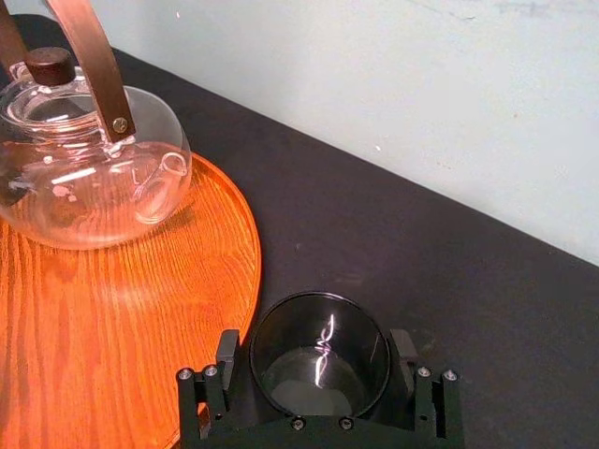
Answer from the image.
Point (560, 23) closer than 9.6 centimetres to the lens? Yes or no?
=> no
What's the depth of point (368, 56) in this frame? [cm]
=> 31.3 centimetres
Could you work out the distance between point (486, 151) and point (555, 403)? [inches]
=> 7.3 inches
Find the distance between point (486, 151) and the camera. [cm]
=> 29.7 centimetres
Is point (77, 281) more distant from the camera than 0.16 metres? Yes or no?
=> yes
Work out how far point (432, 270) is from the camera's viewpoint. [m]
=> 0.278 metres
